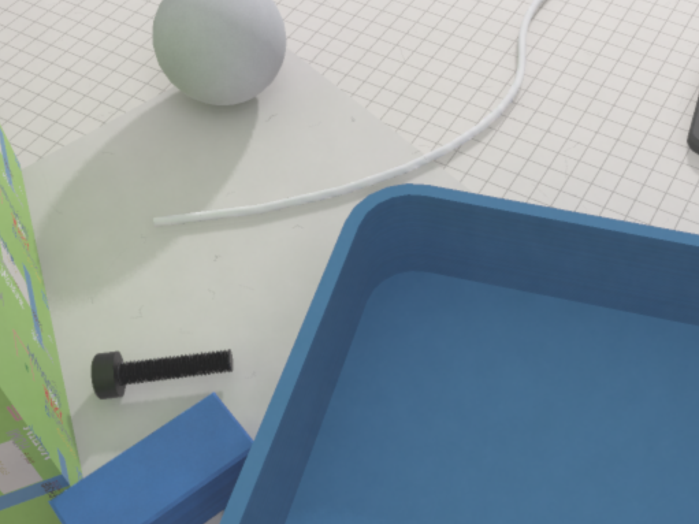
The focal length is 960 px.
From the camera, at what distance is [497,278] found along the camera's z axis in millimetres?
419

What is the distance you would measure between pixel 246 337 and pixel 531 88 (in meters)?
0.207

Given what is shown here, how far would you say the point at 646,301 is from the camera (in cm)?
39.9

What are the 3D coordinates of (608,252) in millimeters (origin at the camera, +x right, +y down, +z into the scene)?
(105, -4, 382)

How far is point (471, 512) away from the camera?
1.180 ft

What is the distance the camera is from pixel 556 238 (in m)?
0.386

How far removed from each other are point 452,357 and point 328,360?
5.6 centimetres

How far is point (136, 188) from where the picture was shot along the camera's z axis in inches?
18.94

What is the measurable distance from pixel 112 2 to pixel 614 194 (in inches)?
12.50

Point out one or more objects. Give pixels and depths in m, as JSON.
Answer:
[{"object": "ball", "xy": [219, 37], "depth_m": 0.463}, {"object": "block", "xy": [155, 491], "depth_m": 0.350}, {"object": "bolt", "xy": [151, 370], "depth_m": 0.400}]

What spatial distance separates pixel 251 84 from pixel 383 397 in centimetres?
18.0

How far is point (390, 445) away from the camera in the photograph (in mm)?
380

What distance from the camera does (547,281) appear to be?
40.9cm

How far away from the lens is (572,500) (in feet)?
1.177

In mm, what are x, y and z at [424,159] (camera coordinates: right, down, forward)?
(37, -51, 473)
